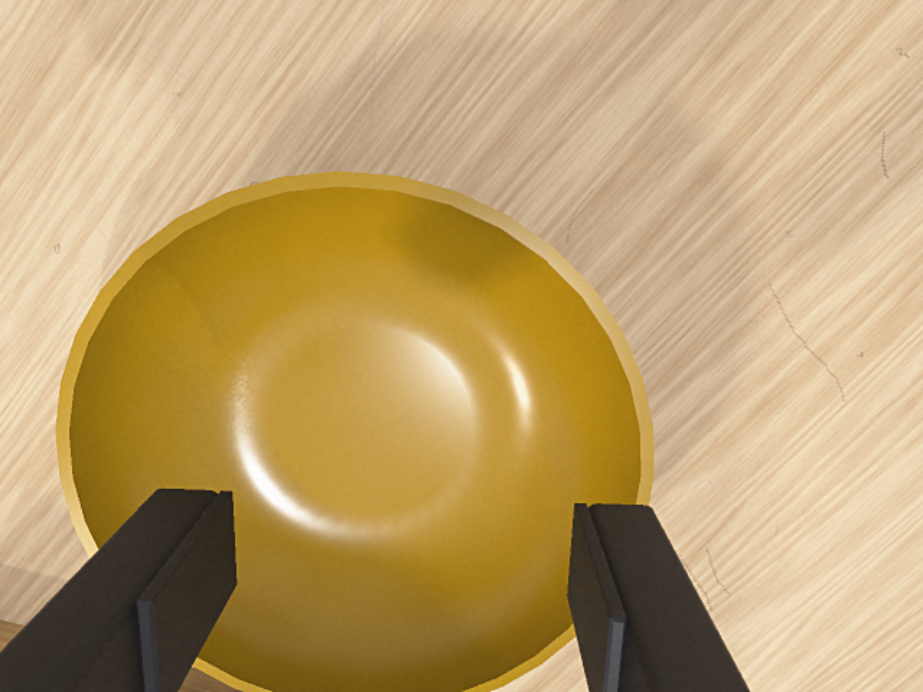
how far left right up down to get on point column 101, row 160
Round it.
Answer: 8 centimetres left / 7 centimetres up
Give the two-axis move, ignoring depth, that centers the gripper on point column 848, row 3. Round it.
Answer: 10 centimetres right / 11 centimetres up
is it lined up with point column 211, row 273 within 3.4 centimetres or not
Reply YES or NO.
Answer: NO
In this wrist-cam shot, is the bowl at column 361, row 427 right of the fingers? Reply YES or NO.
Answer: NO
